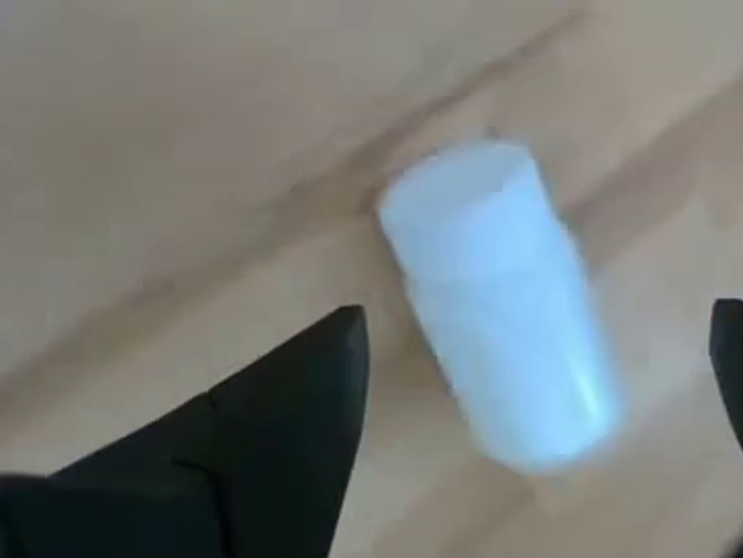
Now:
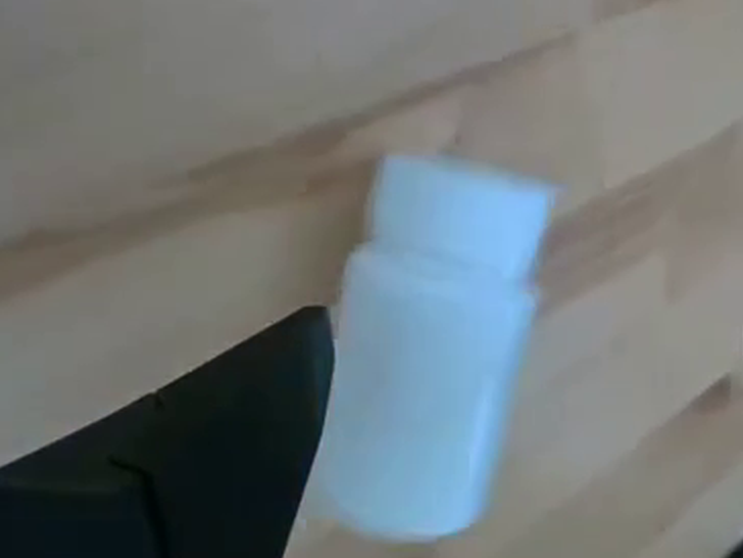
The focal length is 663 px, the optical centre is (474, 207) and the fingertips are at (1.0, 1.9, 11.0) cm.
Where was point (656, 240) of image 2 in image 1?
[697, 177]
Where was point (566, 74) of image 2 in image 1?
[582, 47]
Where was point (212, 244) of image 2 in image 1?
[295, 264]
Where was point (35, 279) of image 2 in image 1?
[162, 320]
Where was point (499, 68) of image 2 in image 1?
[522, 55]
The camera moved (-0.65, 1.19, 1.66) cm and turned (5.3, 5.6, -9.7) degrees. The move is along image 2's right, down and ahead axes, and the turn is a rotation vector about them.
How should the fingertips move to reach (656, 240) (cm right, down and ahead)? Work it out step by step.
In image 1: (697, 177)
Lens distortion: small
With the camera's turn undone = (697, 177) rotated by (-5.3, -5.6, 9.7) degrees = (624, 270)
Parallax in x = 624 - 656 = -32 px
Pixels from centre = 624 - 474 = 150 px
Depth = (focal length · move right - pixels from centre · move ahead) / parallax = (663 · (-0.65) - 150 · 1.66) / (-32) = (-430.95 - 249) / (-32) = -679.95 / (-32) = 21.2 cm
Right of the camera = (x - centre x) · depth / focal length = (656 - 474) · 21.2 / 663 = 5.8 cm
Down from the camera = (y - centre y) · depth / focal length = (240 - 207) · 21.2 / 663 = 1.1 cm
From the fingertips = (right, down, depth) - fingertips = (5.8, 1.1, 21.2) - (1.0, 1.9, 11.0) = (4.8, -0.8, 10.2) cm
Between the fingers? no
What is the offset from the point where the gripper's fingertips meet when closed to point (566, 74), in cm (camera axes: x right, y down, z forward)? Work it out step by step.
In image 1: (582, 47)
Lens distortion: small
With the camera's turn undone = (582, 47) rotated by (-5.3, -5.6, 9.7) degrees = (535, 126)
Parallax in y = 126 - 74 = 52 px
Pixels from centre = 126 - 207 = -81 px
Depth = (focal length · move down - pixels from centre · move ahead) / parallax = (663 · 1.19 - (-81) · 1.66) / 52 = (788.97 - (-134.46)) / 52 = 923.43 / 52 = 17.8 cm
Right of the camera = (x - centre x) · depth / focal length = (566 - 474) · 17.8 / 663 = 2.5 cm
Down from the camera = (y - centre y) · depth / focal length = (74 - 207) · 17.8 / 663 = -3.6 cm
From the fingertips = (right, down, depth) - fingertips = (2.5, -3.6, 17.8) - (1.0, 1.9, 11.0) = (1.5, -5.5, 6.8) cm
Between the fingers? no
